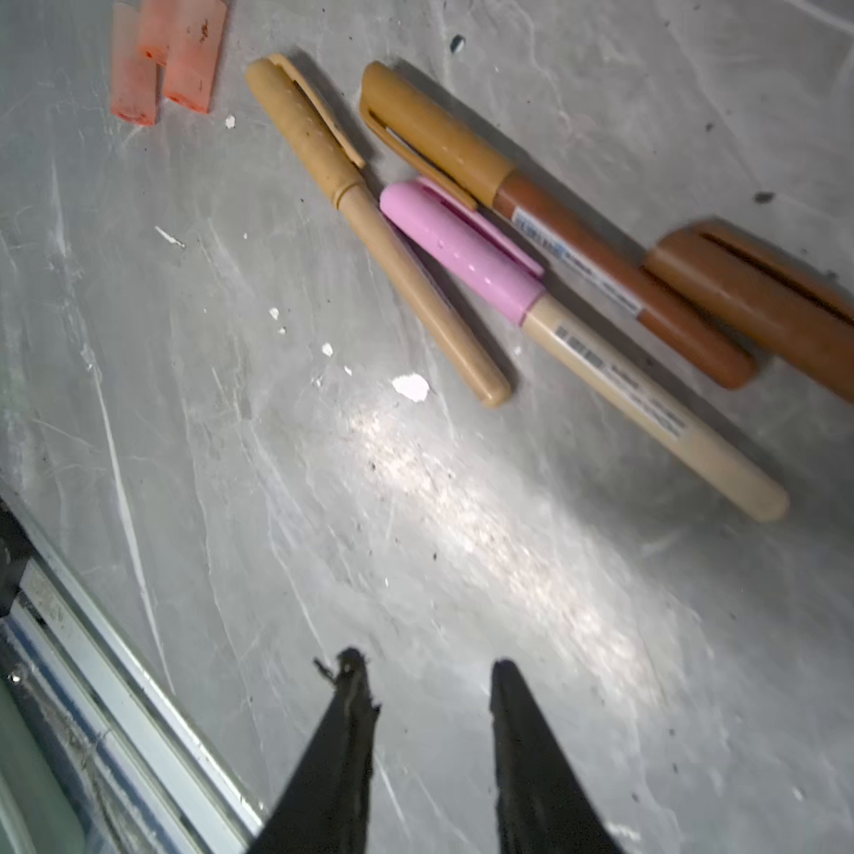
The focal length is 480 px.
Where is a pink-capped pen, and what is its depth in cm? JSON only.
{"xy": [446, 229], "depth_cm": 14.2}
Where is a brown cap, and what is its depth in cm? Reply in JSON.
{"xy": [431, 140], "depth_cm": 14.1}
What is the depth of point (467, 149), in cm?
13.7
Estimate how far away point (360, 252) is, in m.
0.167
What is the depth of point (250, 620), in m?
0.206
